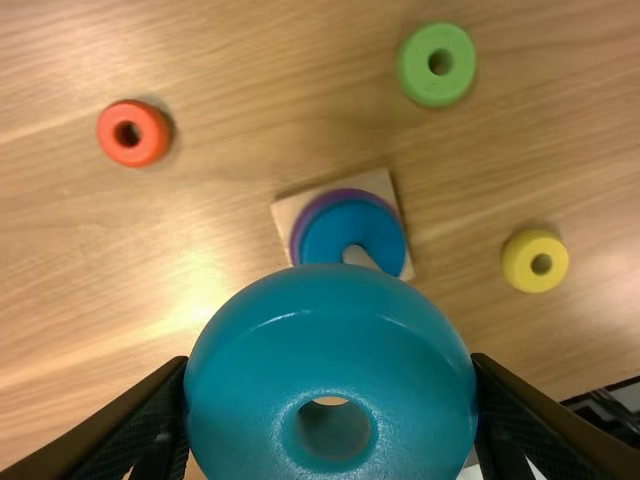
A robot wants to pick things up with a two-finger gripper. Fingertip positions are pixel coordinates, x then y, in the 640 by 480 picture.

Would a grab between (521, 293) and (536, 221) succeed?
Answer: Yes

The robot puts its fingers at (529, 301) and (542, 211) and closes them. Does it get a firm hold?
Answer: Yes

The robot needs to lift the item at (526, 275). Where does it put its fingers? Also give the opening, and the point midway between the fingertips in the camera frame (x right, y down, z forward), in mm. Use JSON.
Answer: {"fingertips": [[507, 297], [550, 218]], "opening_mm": 70, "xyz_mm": [162, 16, 306]}

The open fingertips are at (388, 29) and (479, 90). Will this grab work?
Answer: Yes

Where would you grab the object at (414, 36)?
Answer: [[406, 18], [452, 117]]

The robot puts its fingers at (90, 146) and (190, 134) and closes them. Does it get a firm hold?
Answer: Yes

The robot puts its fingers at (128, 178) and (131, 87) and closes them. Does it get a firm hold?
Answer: Yes

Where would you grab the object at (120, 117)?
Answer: [[139, 84], [139, 182]]

